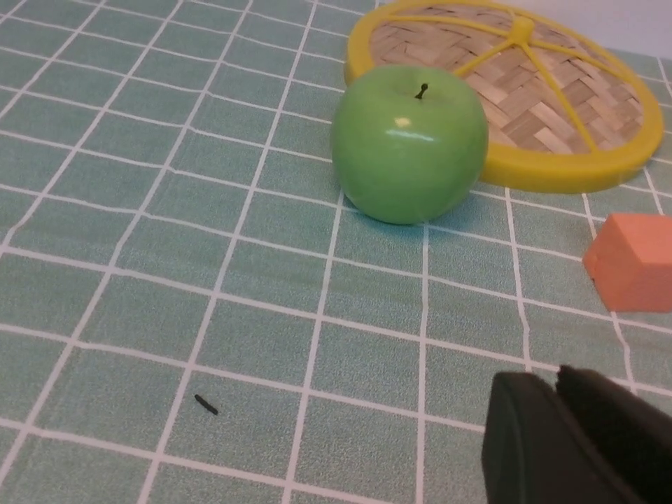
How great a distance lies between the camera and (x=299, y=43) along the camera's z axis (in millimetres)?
450

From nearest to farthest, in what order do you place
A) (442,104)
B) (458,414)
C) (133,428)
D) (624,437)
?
(624,437) → (133,428) → (458,414) → (442,104)

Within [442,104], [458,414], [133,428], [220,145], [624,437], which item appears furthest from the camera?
[220,145]

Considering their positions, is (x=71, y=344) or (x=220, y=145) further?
(x=220, y=145)

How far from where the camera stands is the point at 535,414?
0.097 metres

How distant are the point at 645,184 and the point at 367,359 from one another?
246 millimetres

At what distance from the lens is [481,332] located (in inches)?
11.60

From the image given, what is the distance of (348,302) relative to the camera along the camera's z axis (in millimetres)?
290

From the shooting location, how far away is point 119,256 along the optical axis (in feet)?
0.923

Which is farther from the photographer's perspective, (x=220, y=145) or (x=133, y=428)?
(x=220, y=145)

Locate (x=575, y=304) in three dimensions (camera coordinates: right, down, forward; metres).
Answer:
(0.119, 0.026, 0.321)

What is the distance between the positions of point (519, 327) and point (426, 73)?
0.130 m

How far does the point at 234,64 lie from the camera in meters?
0.414

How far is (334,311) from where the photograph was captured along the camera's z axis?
0.285 metres

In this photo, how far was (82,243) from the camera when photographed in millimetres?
282

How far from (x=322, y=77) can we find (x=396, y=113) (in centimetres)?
14.7

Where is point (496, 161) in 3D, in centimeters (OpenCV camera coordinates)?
(9.2, -5.2, 37.0)

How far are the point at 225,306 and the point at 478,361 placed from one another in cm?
11.4

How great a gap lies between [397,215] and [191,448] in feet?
0.497

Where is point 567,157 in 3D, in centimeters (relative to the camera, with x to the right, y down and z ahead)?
(13.5, -5.5, 38.0)

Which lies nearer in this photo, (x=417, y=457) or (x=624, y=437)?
(x=624, y=437)

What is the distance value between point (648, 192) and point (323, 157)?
206mm

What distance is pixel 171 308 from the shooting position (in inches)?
10.50
